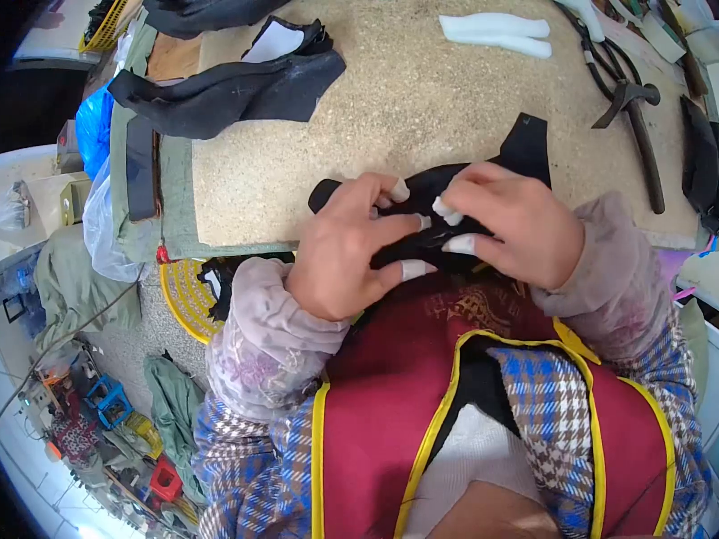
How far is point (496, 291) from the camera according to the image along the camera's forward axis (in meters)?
0.26

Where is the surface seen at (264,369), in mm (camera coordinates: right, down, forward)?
(-73, 75, 191)

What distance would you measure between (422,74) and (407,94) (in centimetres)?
2.7

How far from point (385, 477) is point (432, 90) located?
12.19 inches

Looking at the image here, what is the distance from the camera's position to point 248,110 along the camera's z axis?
0.24 m

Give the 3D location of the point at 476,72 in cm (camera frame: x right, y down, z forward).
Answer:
(10.9, -19.3, 20.0)

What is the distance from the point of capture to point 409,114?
0.23 metres

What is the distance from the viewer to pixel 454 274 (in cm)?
31.3

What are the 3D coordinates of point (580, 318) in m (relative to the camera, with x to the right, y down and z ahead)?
(0.163, 0.037, 0.154)

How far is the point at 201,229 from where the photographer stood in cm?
28.7

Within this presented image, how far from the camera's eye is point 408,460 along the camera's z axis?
5.32 inches

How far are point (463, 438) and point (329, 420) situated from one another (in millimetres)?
85

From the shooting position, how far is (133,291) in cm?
110.8

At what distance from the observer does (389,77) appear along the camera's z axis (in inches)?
8.48

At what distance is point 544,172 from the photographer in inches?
6.61
